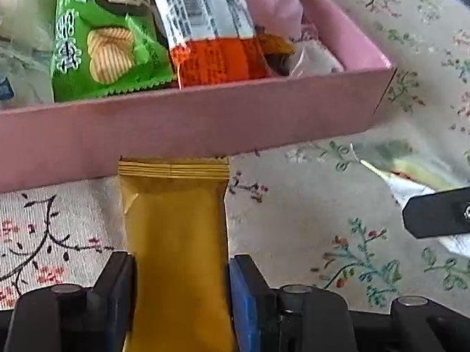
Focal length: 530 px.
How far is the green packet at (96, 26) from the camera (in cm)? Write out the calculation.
True span ~ 4.8 cm
Endpoints: (55, 32), (153, 18)
Apparent span = sqrt((153 - 55)**2 + (32 - 18)**2) = 99 px
Distance = focal length * true span / apparent span = 530 * 4.8 / 99 = 25.7 cm
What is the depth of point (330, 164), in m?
0.268
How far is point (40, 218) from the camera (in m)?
0.212
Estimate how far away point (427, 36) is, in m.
0.396
